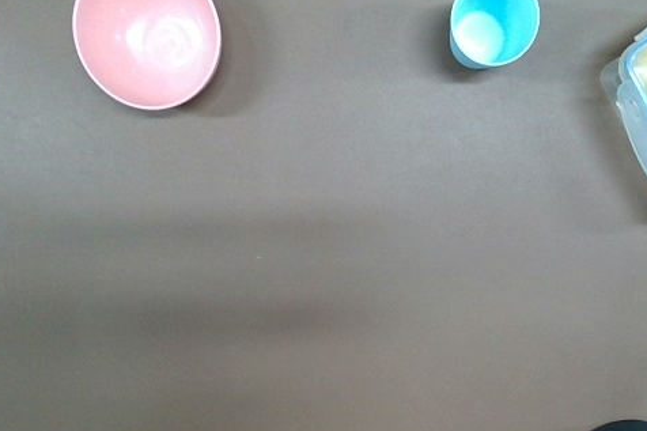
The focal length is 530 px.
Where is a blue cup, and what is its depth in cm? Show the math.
Location: (495, 10)
Endpoints: (450, 20), (538, 20)
Size in the image = 538 - 450 = 88 px
Actual size ≈ 8.3 cm
Depth = focal length × actual size / size in the image = 530 × 8.3 / 88 = 50.0 cm
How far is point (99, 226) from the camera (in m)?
0.568
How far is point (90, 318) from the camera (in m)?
0.591
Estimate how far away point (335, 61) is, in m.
0.530
